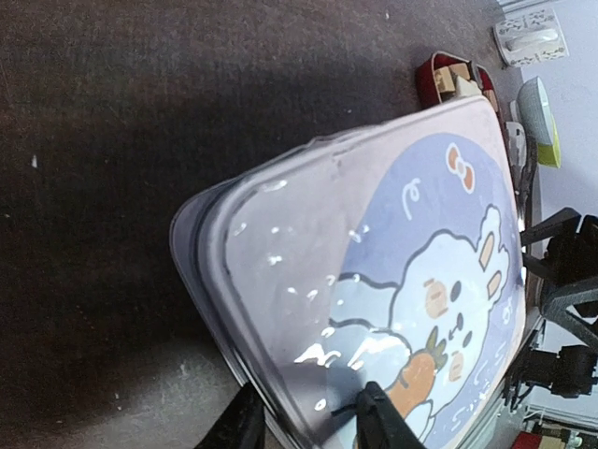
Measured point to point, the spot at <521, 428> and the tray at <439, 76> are 85 cm apart.
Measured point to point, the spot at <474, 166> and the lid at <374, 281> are 8 cm apart.
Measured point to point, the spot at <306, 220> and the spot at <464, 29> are 40 cm apart.
